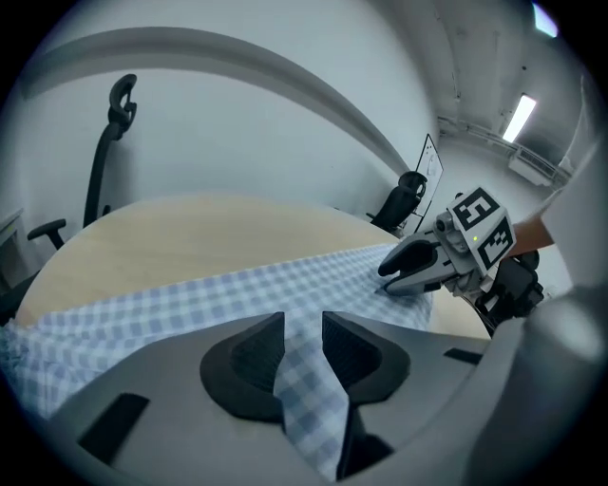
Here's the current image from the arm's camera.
Figure out the depth difference between pixel [381, 166] and the closer pixel [260, 262]
A: 224 in
B: 57 in
C: 28 in
D: 113 in
B

Distance from camera to pixel [318, 148] minus distance to pixel [185, 243]: what is it?
A: 118 in
B: 32 in
C: 50 in
D: 77 in
B

Report the depth value at pixel [250, 303].
A: 55 in
B: 12 in
C: 6 in
D: 26 in
C

Pixel [433, 286] is how far from the camera?
A: 10 in
B: 6 in
B

What is the distance between pixel [296, 217] and pixel [433, 286], measured point to point?
A: 25 in
B: 14 in
B

For the log: distance between pixel [381, 166] and pixel [318, 148]?
A: 22 in
B: 45 in
B

Let me know the depth of pixel [296, 217].
A: 31 in
B: 17 in
C: 9 in
D: 57 in
B

